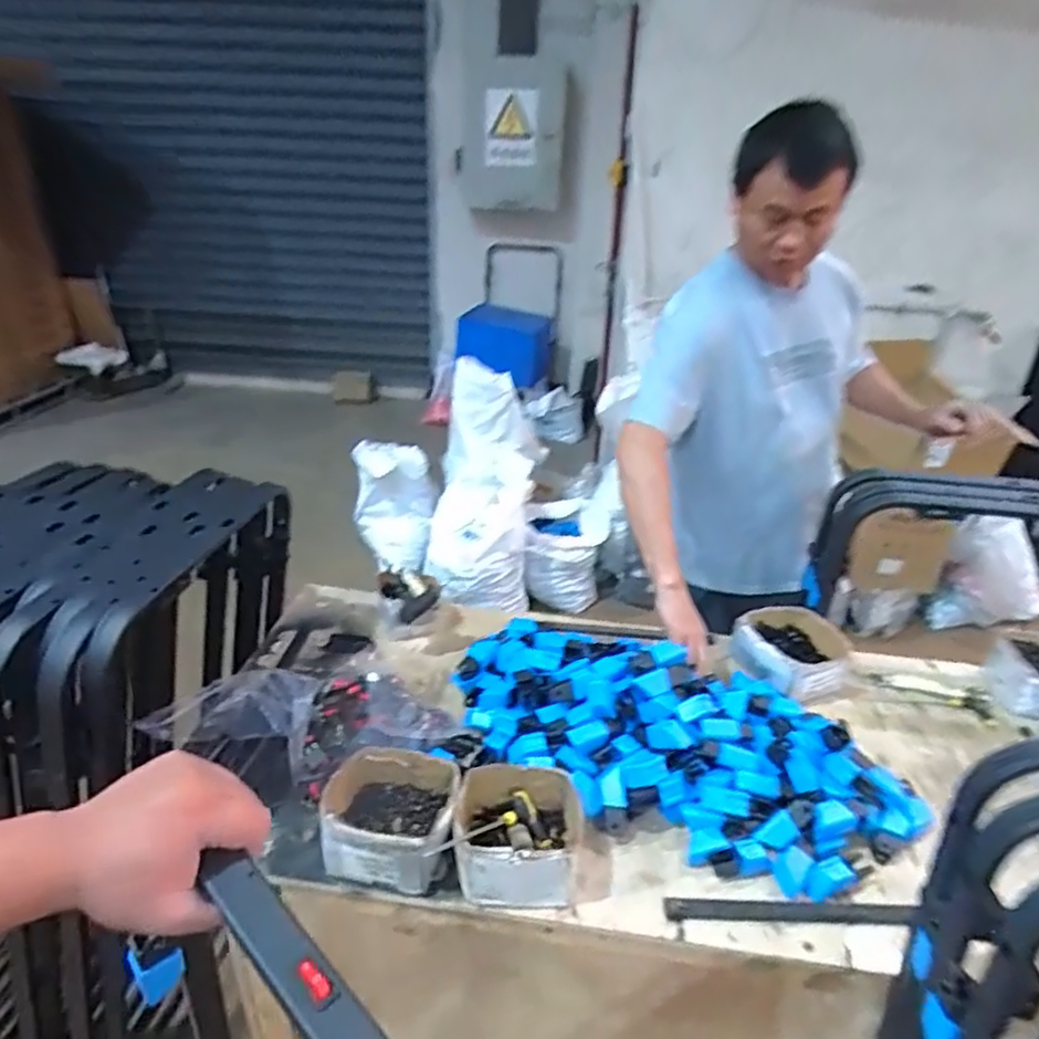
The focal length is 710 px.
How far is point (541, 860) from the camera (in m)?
0.810
